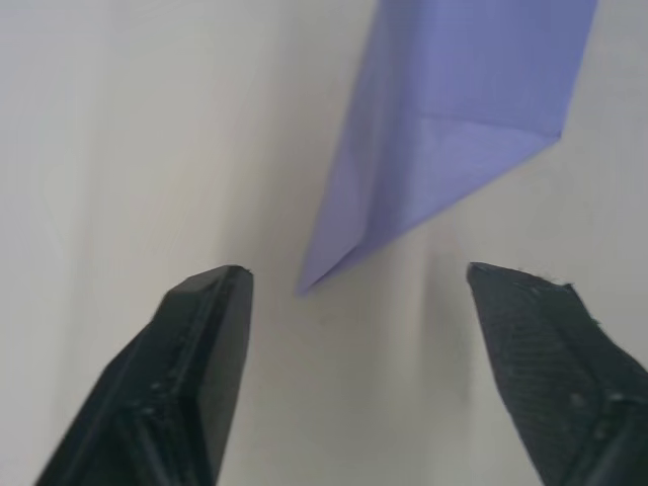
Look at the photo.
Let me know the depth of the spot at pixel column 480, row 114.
Somewhere near 132 mm.
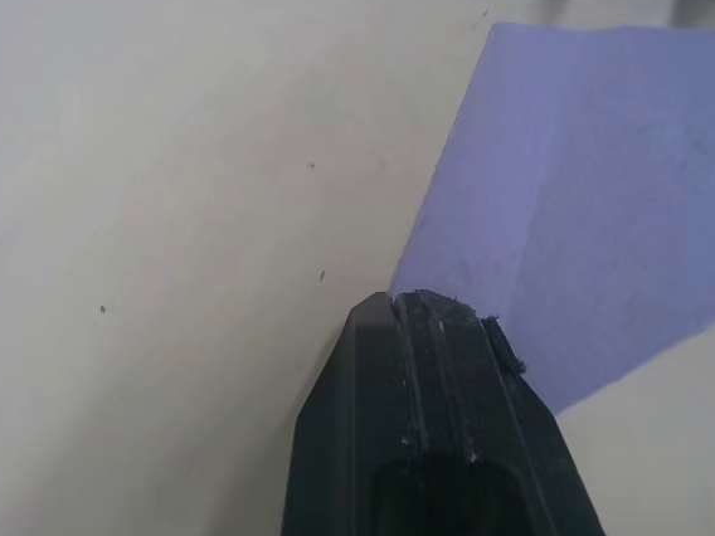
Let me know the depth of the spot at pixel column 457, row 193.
Somewhere near 110 mm.
